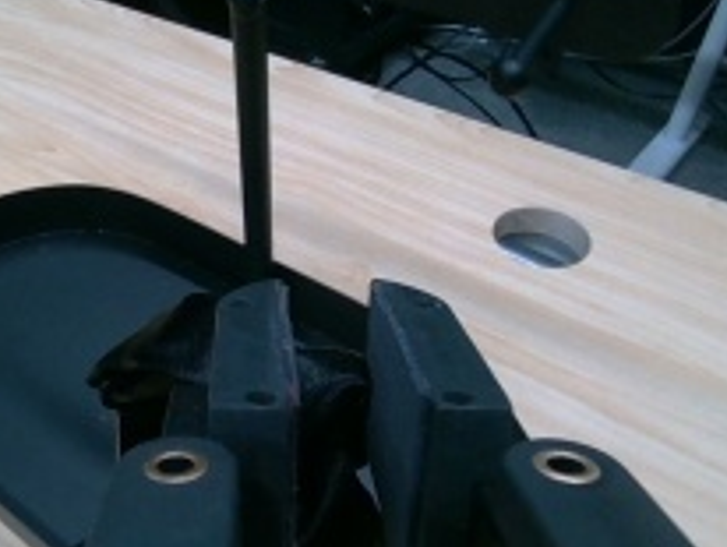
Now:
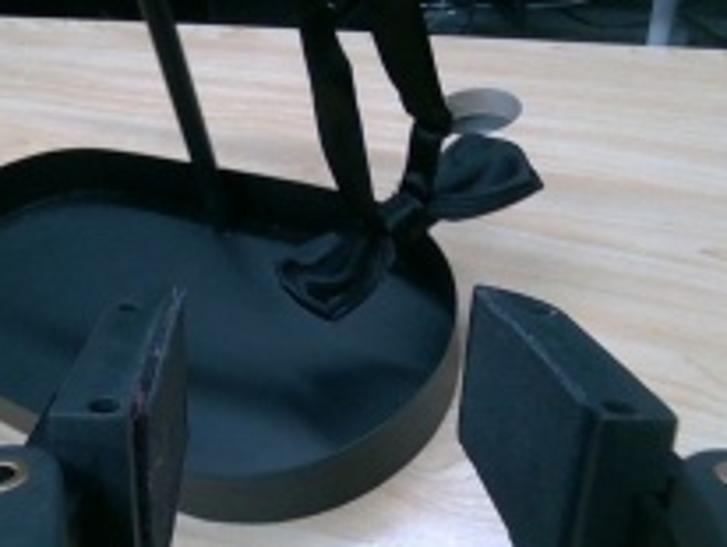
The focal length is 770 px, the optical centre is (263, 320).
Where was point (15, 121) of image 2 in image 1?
[43, 119]
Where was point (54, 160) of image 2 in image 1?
[87, 194]
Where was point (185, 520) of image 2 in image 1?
out of view
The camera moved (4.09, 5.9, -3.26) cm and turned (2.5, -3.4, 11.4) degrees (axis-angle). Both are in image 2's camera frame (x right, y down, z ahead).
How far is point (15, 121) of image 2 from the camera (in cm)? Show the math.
Match in image 1: (43, 119)
Lens distortion: small
Corrected for the turn = (43, 119) rotated by (-2.5, 3.4, -11.4) degrees = (62, 199)
Disparity in y = 199 − 121 = 78 px
Pixels from centre = 199 − 320 = -121 px
Depth = (focal length × move down − pixels from centre × move ahead) ÷ disparity = (770 × 5.9 − (-121) × (-3.26)) ÷ 78 = (4543 − 394.46) ÷ 78 = 4148.54 ÷ 78 = 53.2 cm
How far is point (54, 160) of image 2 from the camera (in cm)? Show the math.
Match in image 1: (87, 194)
Lens distortion: small
Corrected for the turn = (87, 194) rotated by (-2.5, 3.4, -11.4) degrees = (117, 261)
Disparity in y = 261 − 160 = 101 px
Pixels from centre = 261 − 320 = -59 px
Depth = (focal length × move down − pixels from centre × move ahead) ÷ disparity = (770 × 5.9 − (-59) × (-3.26)) ÷ 101 = (4543 − 192.34) ÷ 101 = 4350.66 ÷ 101 = 43.1 cm
